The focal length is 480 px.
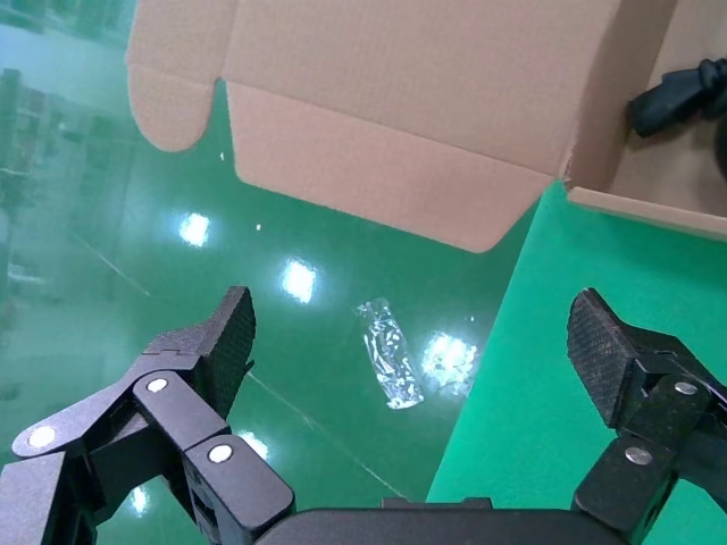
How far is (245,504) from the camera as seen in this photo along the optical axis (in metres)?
0.08

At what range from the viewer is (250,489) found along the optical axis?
0.261 feet

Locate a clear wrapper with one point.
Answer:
(389,352)

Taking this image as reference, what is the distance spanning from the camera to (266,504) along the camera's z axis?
0.252 ft

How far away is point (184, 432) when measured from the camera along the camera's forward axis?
0.09 metres
